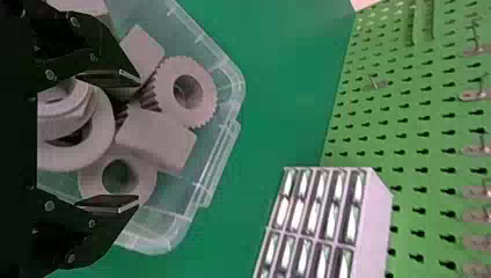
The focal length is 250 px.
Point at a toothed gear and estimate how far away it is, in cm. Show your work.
Pixel: (184, 89)
Edges: (155, 75), (216, 107)
Span in the image = √((216 − 155)² + (107 − 75)²) = 69 px
Real span ≈ 10.1 cm
Depth = focal length × real span / span in the image = 250 × 10.1 / 69 = 36.6 cm
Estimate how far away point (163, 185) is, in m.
0.371
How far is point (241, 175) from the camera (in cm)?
56.6
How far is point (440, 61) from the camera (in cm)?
70.3
